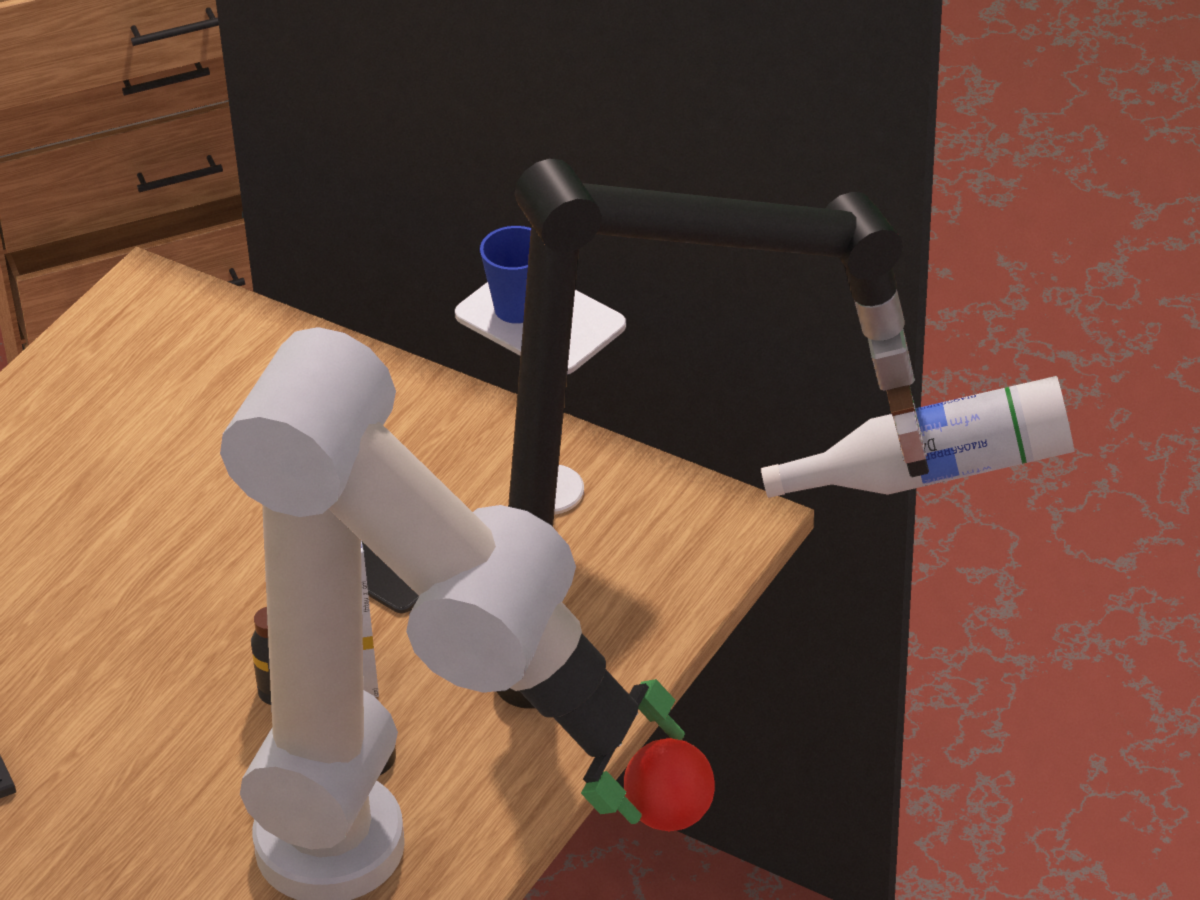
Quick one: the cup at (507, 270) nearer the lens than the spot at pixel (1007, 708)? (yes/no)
yes
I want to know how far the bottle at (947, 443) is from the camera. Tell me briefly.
10.5 ft.
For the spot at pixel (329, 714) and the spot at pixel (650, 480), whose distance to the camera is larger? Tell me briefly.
Looks like the spot at pixel (650, 480).
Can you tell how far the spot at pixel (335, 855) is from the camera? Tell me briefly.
Close to 9.9 ft.
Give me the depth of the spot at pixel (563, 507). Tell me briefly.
It's roughly 11.1 ft from the lens.
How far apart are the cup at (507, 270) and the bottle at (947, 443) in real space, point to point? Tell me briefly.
About 1.5 ft.
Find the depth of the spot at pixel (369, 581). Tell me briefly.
It's roughly 10.9 ft from the lens.
